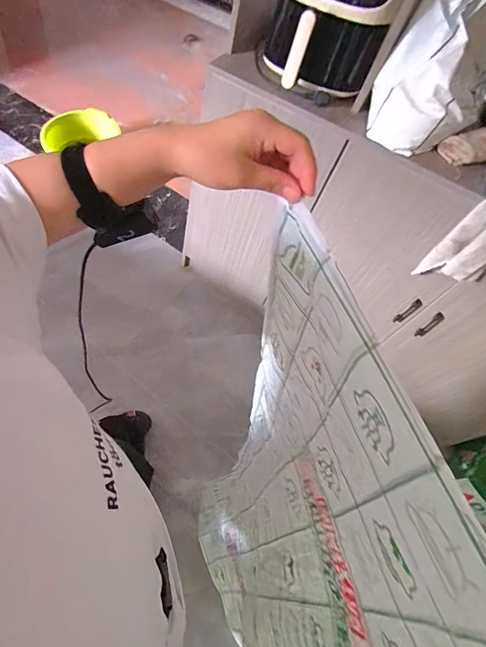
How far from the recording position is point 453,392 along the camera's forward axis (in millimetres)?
1290

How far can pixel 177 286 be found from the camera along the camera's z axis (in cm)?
156.8

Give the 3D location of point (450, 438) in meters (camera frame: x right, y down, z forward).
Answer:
(0.641, 0.360, 1.439)

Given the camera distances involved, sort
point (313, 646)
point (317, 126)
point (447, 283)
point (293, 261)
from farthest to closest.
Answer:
point (447, 283) → point (317, 126) → point (313, 646) → point (293, 261)

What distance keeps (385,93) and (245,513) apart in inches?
36.68

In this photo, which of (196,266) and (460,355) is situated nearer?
(460,355)

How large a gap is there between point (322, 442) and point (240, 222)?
1.178 meters

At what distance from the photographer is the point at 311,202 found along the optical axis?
104.6 cm

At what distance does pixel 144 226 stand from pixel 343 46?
0.743m

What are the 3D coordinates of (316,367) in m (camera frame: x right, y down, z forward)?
(0.063, 0.038, 0.390)

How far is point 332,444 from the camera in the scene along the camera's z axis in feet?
1.291

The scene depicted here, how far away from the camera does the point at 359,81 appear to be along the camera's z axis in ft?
2.907

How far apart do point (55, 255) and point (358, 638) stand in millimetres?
1544

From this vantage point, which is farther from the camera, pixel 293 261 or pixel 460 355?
pixel 460 355

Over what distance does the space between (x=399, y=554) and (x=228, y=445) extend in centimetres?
114.3

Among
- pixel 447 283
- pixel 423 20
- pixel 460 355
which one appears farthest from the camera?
pixel 460 355

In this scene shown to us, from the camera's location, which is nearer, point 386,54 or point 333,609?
point 333,609

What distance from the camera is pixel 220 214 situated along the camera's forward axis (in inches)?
57.61

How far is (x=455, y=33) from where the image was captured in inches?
30.72

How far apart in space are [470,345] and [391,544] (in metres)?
0.938

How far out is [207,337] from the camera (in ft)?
5.013

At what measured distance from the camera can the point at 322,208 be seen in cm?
104.6

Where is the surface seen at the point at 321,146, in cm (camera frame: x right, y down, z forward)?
(17.0, -42.4, 93.8)
